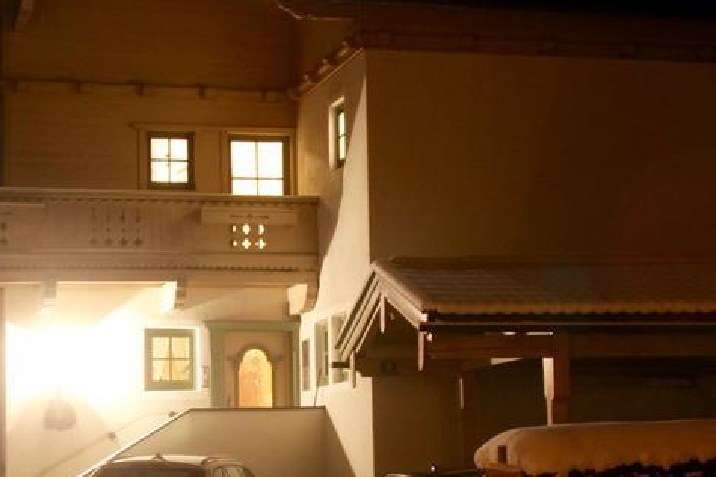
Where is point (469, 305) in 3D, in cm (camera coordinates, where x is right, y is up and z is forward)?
(119, -72, 1679)

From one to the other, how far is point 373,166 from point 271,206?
2.86 metres

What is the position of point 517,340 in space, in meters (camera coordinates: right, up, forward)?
(1.75, -1.12, 17.24)

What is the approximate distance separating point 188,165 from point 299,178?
1867 mm

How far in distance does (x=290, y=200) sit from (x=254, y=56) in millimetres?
3050

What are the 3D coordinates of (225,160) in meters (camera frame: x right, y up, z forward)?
(-2.19, 1.28, 25.93)

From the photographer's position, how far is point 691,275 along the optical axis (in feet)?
64.2

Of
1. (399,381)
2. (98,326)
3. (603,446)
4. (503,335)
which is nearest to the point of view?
(603,446)

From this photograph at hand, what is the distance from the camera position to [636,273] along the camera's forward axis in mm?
19550

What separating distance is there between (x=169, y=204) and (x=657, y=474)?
13479 mm

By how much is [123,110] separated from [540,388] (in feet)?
27.8

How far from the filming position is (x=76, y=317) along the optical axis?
25.2m

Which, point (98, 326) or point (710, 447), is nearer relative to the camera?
point (710, 447)

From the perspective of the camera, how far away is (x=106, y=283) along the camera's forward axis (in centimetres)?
2365

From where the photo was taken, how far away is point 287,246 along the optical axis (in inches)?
963

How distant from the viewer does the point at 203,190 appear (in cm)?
2578

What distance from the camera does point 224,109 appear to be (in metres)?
26.1

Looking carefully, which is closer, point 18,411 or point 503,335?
point 503,335

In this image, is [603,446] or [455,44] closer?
[603,446]

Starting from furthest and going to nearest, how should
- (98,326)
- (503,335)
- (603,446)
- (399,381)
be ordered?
1. (98,326)
2. (399,381)
3. (503,335)
4. (603,446)

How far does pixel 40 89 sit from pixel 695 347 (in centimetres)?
1232

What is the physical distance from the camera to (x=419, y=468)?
70.1ft

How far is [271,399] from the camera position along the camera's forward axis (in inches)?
1058
